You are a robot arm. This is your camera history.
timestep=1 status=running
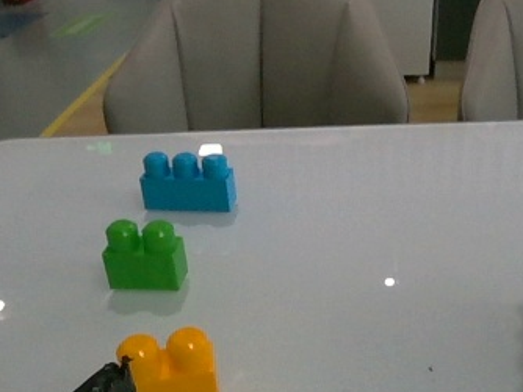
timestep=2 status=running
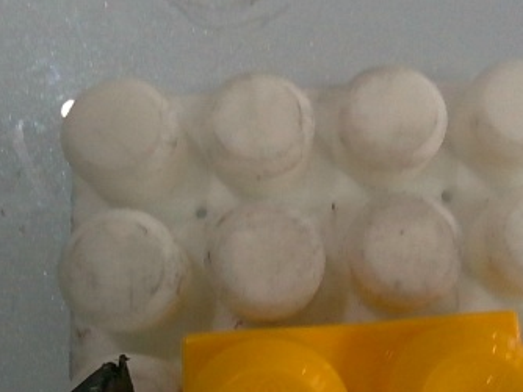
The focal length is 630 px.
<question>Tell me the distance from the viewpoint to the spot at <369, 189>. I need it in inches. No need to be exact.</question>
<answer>6in</answer>
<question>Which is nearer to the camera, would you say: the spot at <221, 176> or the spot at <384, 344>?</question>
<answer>The spot at <384, 344></answer>
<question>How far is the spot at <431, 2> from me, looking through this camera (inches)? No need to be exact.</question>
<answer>7in</answer>
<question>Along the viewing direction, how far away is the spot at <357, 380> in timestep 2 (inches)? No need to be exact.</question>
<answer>4in</answer>
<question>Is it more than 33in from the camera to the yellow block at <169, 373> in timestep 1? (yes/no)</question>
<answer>No</answer>
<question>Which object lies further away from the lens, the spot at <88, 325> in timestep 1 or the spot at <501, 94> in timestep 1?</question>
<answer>The spot at <501, 94> in timestep 1</answer>
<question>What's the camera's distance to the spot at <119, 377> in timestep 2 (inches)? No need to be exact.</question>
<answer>4in</answer>
